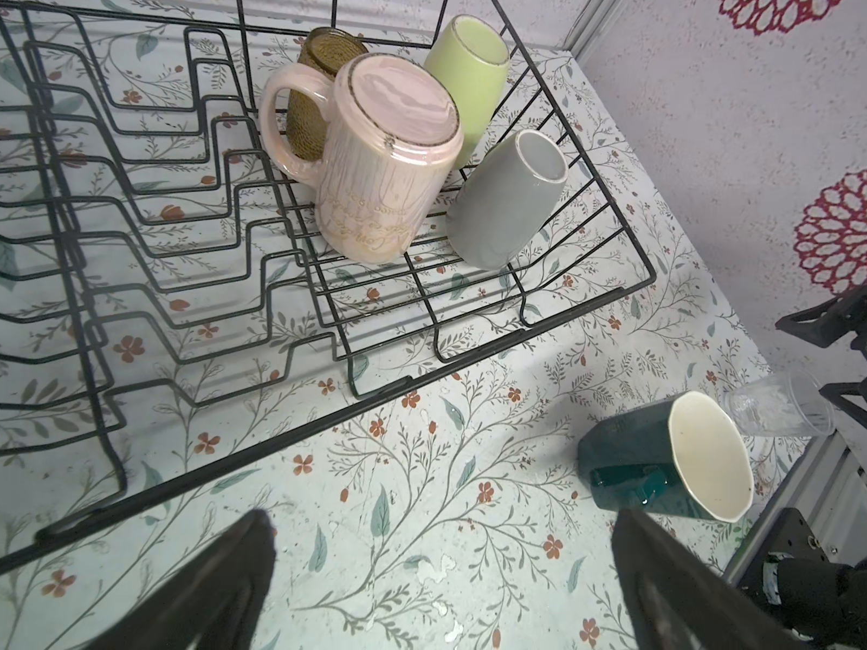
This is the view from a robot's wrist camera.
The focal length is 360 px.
- the rack at <141, 245> depth value: 26.9 cm
- the grey cup at <499, 210> depth value: 30.6 cm
- true width of the grey cup at <499, 210>: 7.3 cm
